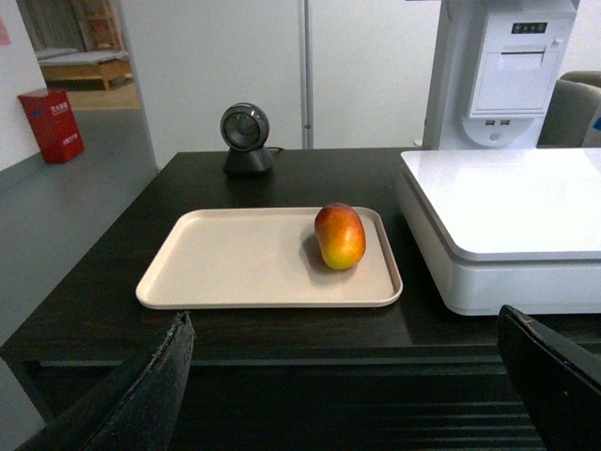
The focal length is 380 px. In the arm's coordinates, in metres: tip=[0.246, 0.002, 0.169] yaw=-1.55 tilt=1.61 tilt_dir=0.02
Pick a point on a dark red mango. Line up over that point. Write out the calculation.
Dark red mango: at (339, 237)
Spot straight below the gripper: below the image
Error right in the image ≈ 0.026 m
Error up in the image ≈ 0.310 m
Image right, in the arm's axes = (cos(yaw), sin(yaw)) = (cos(-1.55), sin(-1.55)) = (0.021, -1.000)
Image up, in the arm's axes = (-sin(yaw), cos(yaw)) = (1.000, 0.021)
Move = error right * image right + error up * image up = 0.026 * (0.021, -1.000) + 0.310 * (1.000, 0.021) = (0.311, -0.019) m
New position = tip + move = (0.246, 0.002) + (0.311, -0.019) = (0.557, -0.017) m
Distance to move = sqrt(0.311^2 + (-0.019)^2) = 0.312 m
Lined up already (within 0.02 m)? 0.312 >= 0.02, so no
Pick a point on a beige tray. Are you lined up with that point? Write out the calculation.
Beige tray: at (236, 258)
Spot straight below the gripper: below the image
Error right in the image ≈ -0.104 m
Error up in the image ≈ 0.341 m
Image right, in the arm's axes = (cos(yaw), sin(yaw)) = (cos(-1.55), sin(-1.55)) = (0.021, -1.000)
Image up, in the arm's axes = (-sin(yaw), cos(yaw)) = (1.000, 0.021)
Move = error right * image right + error up * image up = -0.104 * (0.021, -1.000) + 0.341 * (1.000, 0.021) = (0.339, 0.111) m
New position = tip + move = (0.246, 0.002) + (0.339, 0.111) = (0.585, 0.113) m
Distance to move = sqrt(0.339^2 + 0.111^2) = 0.357 m
Lined up (within 0.02 m)? 0.357 >= 0.02, so no
